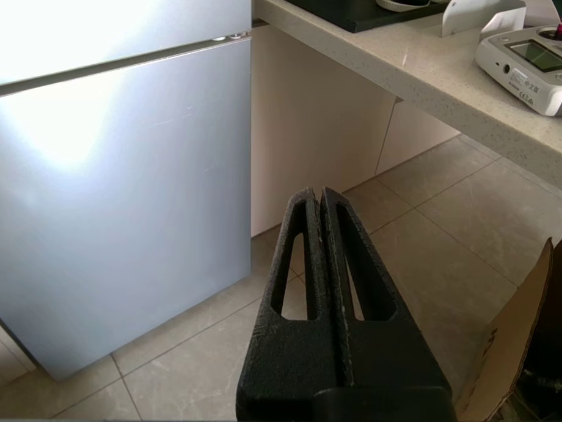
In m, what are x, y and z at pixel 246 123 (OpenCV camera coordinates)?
(-0.079, -0.197, 0.888)

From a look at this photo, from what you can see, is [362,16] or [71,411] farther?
[71,411]

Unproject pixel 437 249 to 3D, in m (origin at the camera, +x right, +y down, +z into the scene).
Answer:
(0.559, 0.135, 1.409)

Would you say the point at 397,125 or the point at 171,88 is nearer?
the point at 171,88

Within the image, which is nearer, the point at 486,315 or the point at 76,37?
the point at 76,37

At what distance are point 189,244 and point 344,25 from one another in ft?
2.063

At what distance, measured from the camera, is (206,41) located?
73.0 centimetres

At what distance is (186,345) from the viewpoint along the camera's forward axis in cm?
112.7

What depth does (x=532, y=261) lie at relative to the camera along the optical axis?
4.552 ft

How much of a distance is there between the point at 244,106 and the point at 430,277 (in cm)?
87.3

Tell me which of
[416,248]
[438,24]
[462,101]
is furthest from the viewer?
[416,248]

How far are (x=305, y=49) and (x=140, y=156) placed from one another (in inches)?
19.00

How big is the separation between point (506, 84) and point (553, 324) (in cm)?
91.3

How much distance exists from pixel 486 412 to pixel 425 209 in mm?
891

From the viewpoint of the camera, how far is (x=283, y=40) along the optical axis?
2.973 feet

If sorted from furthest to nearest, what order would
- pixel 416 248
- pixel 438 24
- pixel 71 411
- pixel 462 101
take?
pixel 416 248 → pixel 71 411 → pixel 438 24 → pixel 462 101

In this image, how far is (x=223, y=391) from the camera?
104.5 centimetres

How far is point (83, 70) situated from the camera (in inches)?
24.70

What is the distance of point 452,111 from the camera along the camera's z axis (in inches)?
20.82

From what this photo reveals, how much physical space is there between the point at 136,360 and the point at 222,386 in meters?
0.252

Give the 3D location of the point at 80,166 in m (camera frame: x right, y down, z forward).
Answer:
(-0.361, -0.080, 0.709)

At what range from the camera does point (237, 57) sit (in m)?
0.773

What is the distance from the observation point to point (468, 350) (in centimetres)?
115.2
